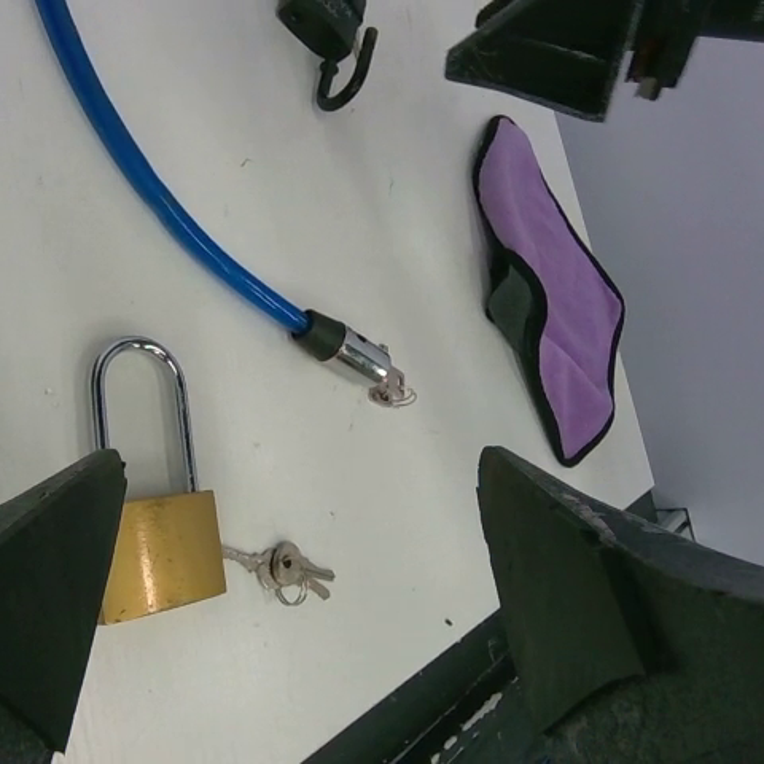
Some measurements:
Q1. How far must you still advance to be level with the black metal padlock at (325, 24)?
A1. approx. 34.6 centimetres

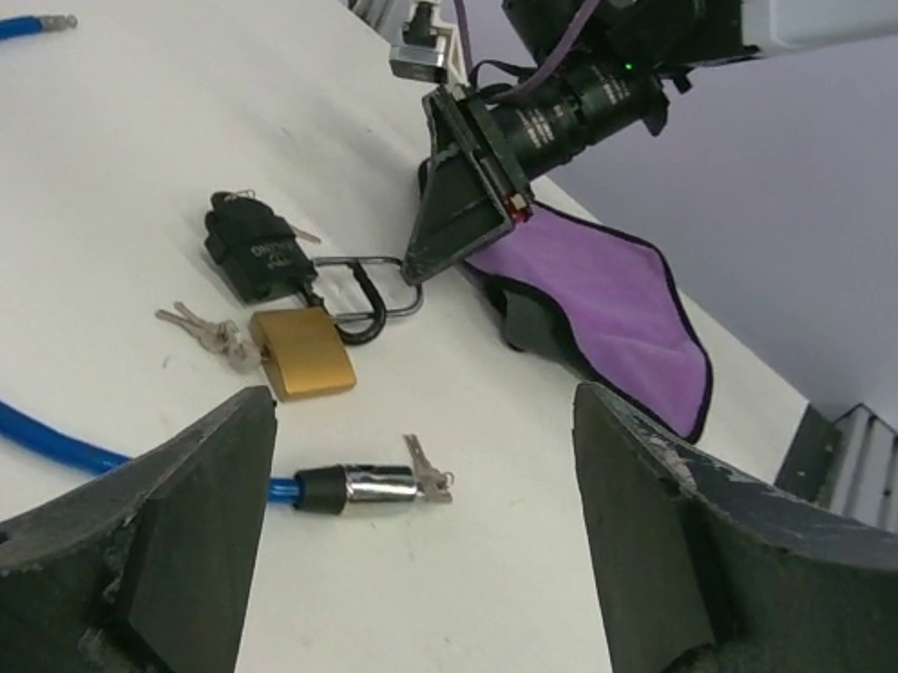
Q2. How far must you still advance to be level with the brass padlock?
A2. approx. 15.1 centimetres

